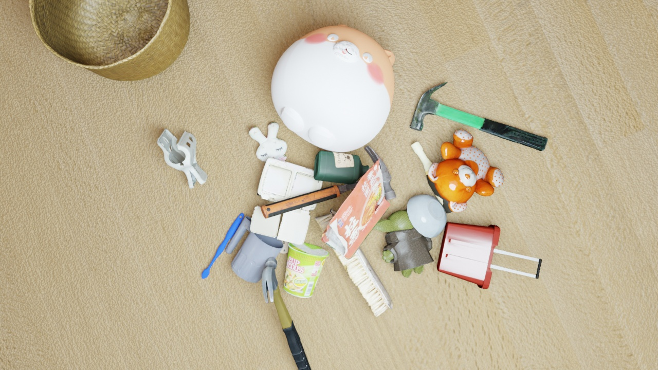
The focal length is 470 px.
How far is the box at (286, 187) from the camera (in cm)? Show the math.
Edge pixels: (298, 165), (277, 239)
Physical size ≈ 17.7 cm
Apparent size = √((298 - 277)² + (239 - 165)²) = 77 px
Depth = focal length × physical size / apparent size = 470 × 17.7 / 77 = 108.0 cm
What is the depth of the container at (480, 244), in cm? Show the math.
Edge pixels: (440, 245), (540, 268)
Physical size ≈ 23.1 cm
Apparent size = √((540 - 440)² + (268 - 245)²) = 103 px
Depth = focal length × physical size / apparent size = 470 × 23.1 / 103 = 105.4 cm
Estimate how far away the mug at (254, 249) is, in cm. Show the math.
Edge pixels: (272, 237), (242, 279)
Physical size ≈ 12.0 cm
Apparent size = √((272 - 242)² + (279 - 237)²) = 52 px
Depth = focal length × physical size / apparent size = 470 × 12.0 / 52 = 108.5 cm
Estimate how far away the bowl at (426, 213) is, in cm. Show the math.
Edge pixels: (427, 194), (427, 237)
Physical size ≈ 9.8 cm
Apparent size = 237 - 194 = 43 px
Depth = focal length × physical size / apparent size = 470 × 9.8 / 43 = 107.1 cm
